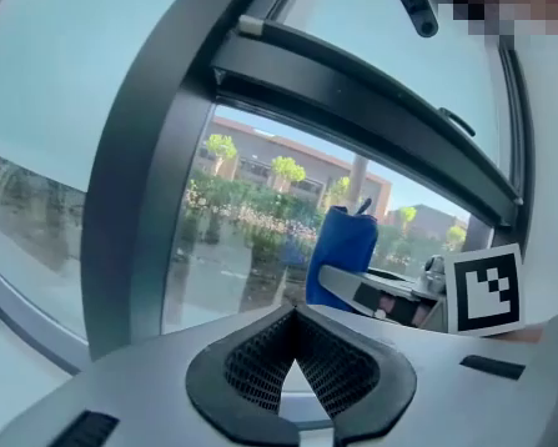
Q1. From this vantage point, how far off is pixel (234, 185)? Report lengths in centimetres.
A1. That's 32.5 cm.

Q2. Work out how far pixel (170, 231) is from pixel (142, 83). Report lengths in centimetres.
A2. About 20.8 cm apart.

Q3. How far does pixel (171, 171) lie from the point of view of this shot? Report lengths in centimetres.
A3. That's 22.2 cm.

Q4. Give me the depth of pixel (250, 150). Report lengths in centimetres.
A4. Close to 31.9 cm.

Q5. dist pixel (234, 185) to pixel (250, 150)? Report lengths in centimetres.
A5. Just about 6.9 cm.

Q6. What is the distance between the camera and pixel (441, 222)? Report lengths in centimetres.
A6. Roughly 42.3 cm.

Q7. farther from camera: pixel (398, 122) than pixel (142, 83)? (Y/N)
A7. Y.

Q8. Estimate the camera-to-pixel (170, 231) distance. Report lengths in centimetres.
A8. Estimated at 27.7 cm.

